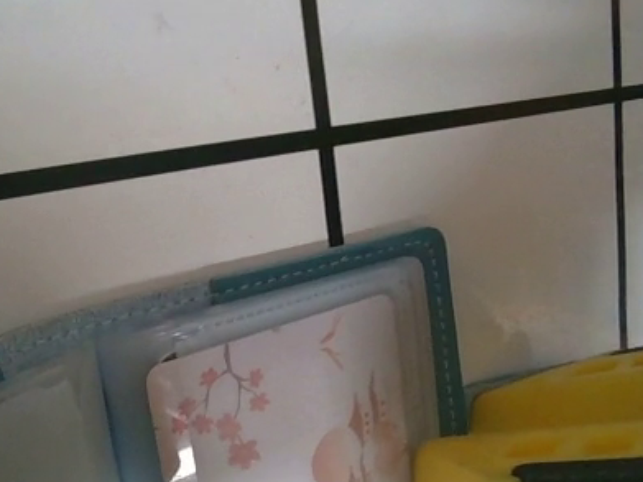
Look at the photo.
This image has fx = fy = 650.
Operator: At what distance from the camera does the spot at pixel column 448, row 471 appear? Report lengths in centimeters. Round it. Just the number.
Robot: 12
Operator: What is the true 3D distance from the spot at pixel column 106, row 316 to the spot at pixel column 43, row 221? Report lengths in centimeters. Round it. Just the number.
Robot: 2
Operator: Guess how far the spot at pixel column 617, row 211 is from the lens. Report lengths in centimeters. Round it. Just the number.
Robot: 20
Operator: How much distance separates the camera from the spot at pixel column 106, row 316? Report lengths in centimeters. Round it. Just the number.
Robot: 11
Operator: How far is the spot at pixel column 538, row 112 away from the spot at pixel column 457, row 2? Report lengths in centimeters. Round it. Just the number.
Robot: 4
Operator: Give me the depth of the spot at pixel column 538, row 112. Report lengths in centimeters. Round it. Just the number.
Robot: 17
Operator: From this vantage point, how far off is the spot at pixel column 457, row 2? Report lengths in centimeters. Round it. Just the number.
Robot: 15
Operator: how far away is the spot at pixel column 43, row 221 from the camera in this shot
Report lengths in centimeters. Round it. Just the number.
Robot: 10
